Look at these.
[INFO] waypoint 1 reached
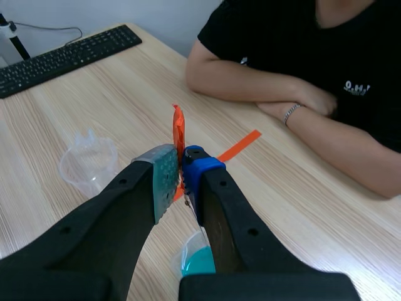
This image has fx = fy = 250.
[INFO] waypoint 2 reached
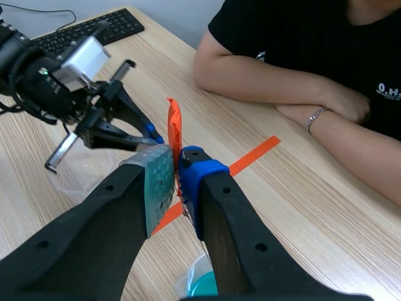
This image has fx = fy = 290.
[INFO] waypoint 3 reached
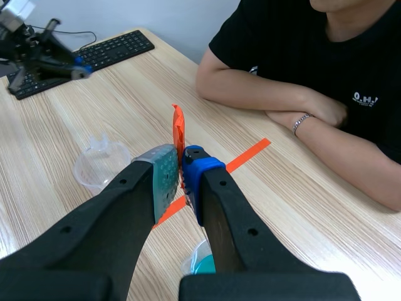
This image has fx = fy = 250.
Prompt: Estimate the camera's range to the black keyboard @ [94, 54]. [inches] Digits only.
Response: 29.7

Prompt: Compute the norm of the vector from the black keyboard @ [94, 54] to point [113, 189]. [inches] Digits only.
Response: 31.6

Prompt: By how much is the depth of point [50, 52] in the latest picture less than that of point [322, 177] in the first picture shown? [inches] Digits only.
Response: 3.0

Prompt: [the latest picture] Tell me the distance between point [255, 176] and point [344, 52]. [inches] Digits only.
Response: 11.2

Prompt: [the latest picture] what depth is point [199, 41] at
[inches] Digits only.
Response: 36.0

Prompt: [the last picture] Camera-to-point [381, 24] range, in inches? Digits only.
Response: 15.2

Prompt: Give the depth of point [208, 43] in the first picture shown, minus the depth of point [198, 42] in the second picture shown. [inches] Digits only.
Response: -17.1

